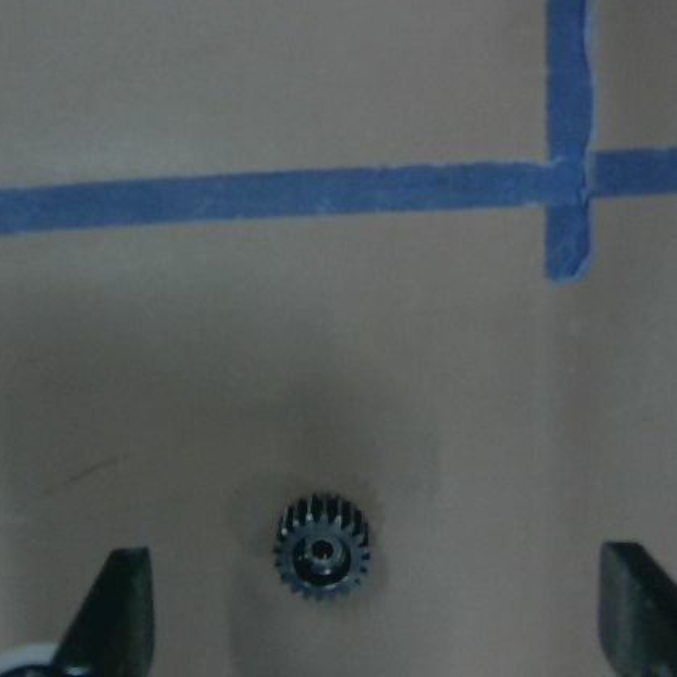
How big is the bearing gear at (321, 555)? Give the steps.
Physical size: about 2.2 cm
Endpoints: (321, 495), (321, 599)
Size in the image = 599 - 495 = 104 px
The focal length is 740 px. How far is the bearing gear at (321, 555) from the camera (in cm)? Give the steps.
Distance = focal length * physical size / size in the image = 740 * 2.2 / 104 = 15.7 cm
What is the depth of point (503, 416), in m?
0.156
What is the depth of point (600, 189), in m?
0.150
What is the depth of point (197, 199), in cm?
15.1
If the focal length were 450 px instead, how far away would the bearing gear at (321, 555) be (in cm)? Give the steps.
Distance = focal length * physical size / size in the image = 450 * 2.2 / 104 = 9.5 cm
